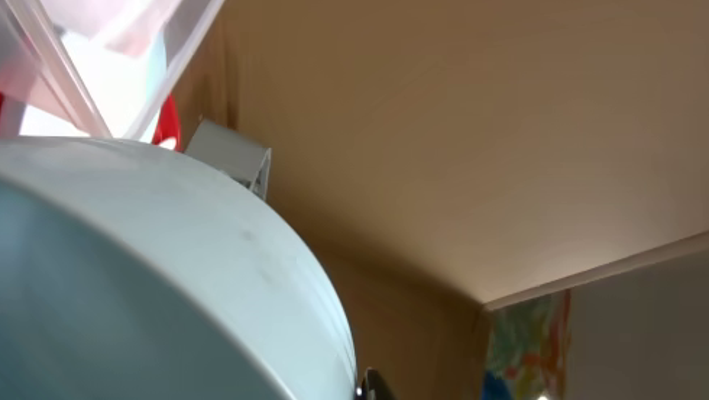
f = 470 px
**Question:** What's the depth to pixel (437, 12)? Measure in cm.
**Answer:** 50.0 centimeters

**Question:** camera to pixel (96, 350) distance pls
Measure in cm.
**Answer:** 13.7 centimeters

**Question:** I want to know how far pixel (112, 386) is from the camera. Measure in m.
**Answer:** 0.139 meters

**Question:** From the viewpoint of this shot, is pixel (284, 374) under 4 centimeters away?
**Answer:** no

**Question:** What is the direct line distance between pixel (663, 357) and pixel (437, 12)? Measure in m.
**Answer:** 2.815 meters

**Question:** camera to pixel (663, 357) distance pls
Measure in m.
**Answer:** 2.535 meters

